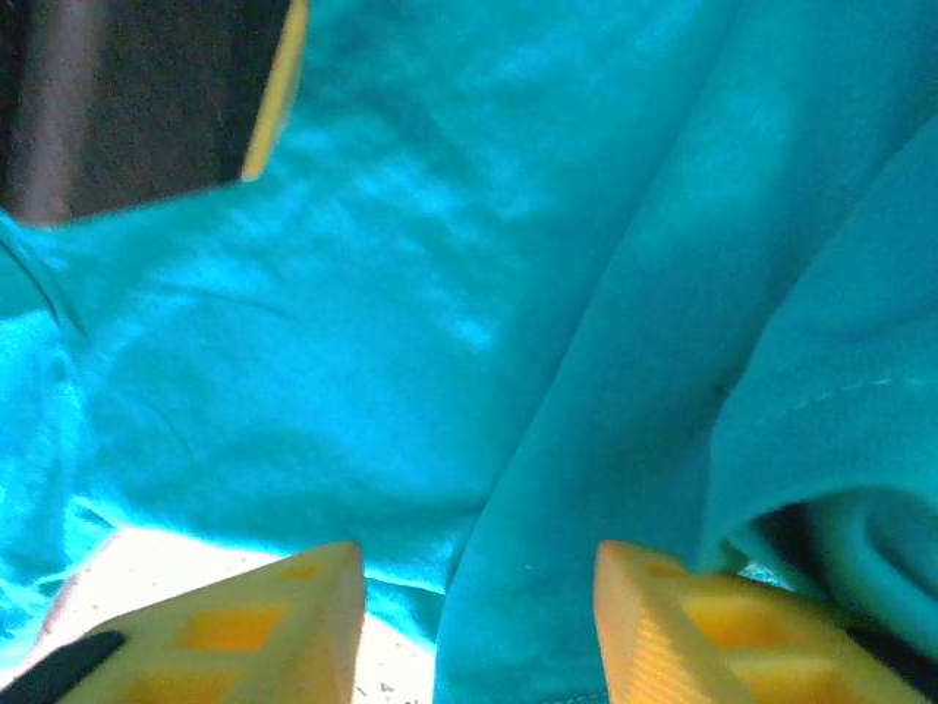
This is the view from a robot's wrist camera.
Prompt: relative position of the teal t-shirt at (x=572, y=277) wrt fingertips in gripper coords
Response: 0.9 inches to the right, 1.1 inches up and 2.5 inches forward

